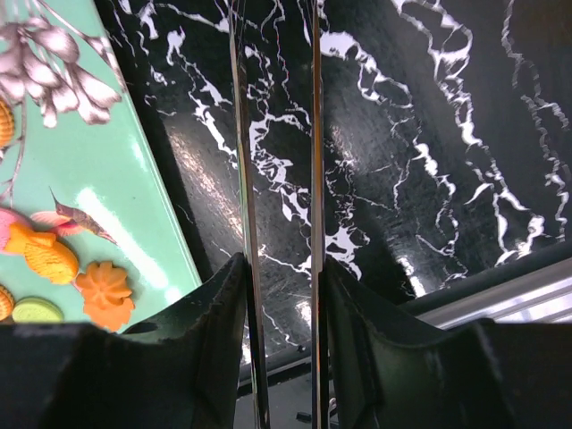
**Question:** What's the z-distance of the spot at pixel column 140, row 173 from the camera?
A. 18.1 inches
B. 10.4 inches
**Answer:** B

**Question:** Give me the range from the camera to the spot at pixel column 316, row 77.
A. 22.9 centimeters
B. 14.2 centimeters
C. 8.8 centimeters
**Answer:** A

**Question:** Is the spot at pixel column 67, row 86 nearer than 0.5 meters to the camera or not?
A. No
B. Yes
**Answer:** B

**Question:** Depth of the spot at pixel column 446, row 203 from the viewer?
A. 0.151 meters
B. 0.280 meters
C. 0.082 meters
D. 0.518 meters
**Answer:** B

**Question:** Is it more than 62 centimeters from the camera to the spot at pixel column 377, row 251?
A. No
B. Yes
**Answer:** A

